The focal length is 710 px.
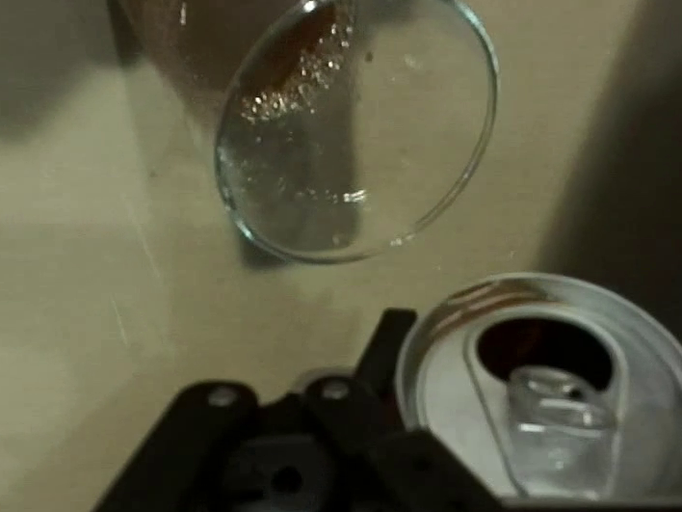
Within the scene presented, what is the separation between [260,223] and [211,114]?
33 millimetres

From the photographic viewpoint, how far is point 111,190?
12.76 inches

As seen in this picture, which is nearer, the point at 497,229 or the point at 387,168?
the point at 387,168

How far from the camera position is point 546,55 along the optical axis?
15.26 inches

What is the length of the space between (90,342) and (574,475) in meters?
0.294

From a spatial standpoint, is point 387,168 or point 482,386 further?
point 387,168

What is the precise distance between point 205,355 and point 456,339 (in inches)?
11.08

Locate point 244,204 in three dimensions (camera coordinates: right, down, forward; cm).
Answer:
(-2.3, -1.2, 17.0)

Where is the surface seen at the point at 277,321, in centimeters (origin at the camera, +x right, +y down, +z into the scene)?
(-3.7, 3.9, 42.2)

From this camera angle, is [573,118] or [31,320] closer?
[31,320]

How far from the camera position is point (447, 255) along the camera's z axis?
45.4 centimetres

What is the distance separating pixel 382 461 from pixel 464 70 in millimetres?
114

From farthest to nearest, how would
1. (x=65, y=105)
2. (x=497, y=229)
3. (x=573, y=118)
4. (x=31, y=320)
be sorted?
(x=497, y=229), (x=573, y=118), (x=31, y=320), (x=65, y=105)

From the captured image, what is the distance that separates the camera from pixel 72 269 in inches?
13.37

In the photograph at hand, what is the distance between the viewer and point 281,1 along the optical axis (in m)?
0.148

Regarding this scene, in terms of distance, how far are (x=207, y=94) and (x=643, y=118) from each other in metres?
0.382

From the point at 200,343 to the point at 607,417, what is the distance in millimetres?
300

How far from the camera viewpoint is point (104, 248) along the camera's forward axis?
1.119ft

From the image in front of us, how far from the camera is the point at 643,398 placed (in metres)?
0.137

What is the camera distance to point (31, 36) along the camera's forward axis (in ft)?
0.895

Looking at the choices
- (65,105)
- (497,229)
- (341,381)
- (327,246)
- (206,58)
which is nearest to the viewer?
(341,381)

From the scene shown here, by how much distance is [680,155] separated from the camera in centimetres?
50.0

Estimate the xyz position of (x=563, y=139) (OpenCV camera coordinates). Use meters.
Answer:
(0.139, -0.072, 0.434)
